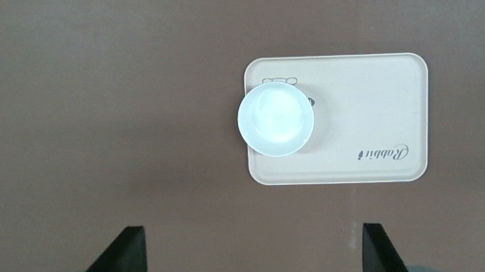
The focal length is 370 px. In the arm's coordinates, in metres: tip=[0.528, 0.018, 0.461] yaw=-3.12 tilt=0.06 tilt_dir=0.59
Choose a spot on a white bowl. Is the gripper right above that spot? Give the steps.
White bowl: pixel (274, 111)
Going straight down, the gripper lands at: (287, 97)
Error right in the picture ≈ -0.022 m
Error up in the picture ≈ -0.025 m
Picture right, in the arm's axes = (cos(yaw), sin(yaw)) = (cos(-3.12), sin(-3.12)) = (-1.000, -0.022)
Picture up, in the arm's axes = (-sin(yaw), cos(yaw)) = (0.022, -1.000)
Move = error right × picture right + error up × picture up = -0.022 × (-1.000, -0.022) + (-0.025) × (0.022, -1.000) = (0.021, 0.025) m
Goal = tip + move = (0.528, 0.018) + (0.021, 0.025) = (0.549, 0.043) m
Length of the move = √(0.021² + 0.025²) = 0.033 m
Lined up (within 0.02 m)? 0.033 ≥ 0.02, so no
